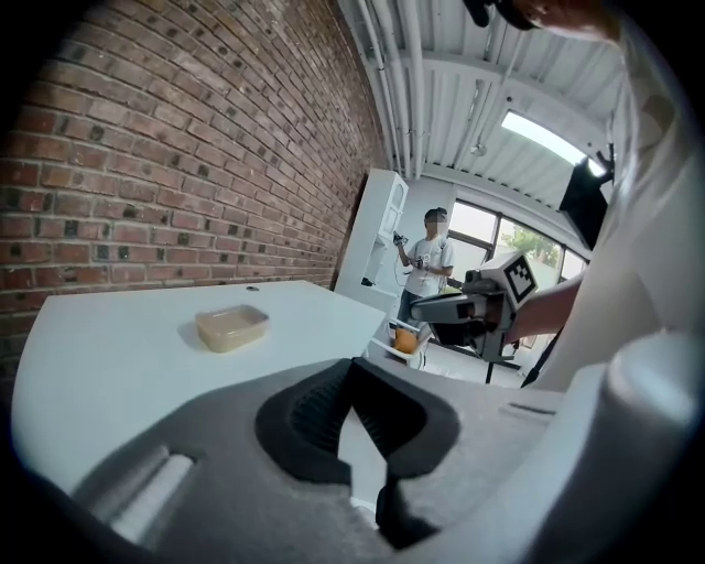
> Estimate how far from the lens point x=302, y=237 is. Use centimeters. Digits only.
100.9
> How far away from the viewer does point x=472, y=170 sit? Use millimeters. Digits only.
2096
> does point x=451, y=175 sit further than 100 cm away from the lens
yes
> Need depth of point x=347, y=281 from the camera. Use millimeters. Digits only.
1590
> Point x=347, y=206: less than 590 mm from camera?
no
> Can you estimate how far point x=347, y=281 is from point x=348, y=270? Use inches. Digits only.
4.2
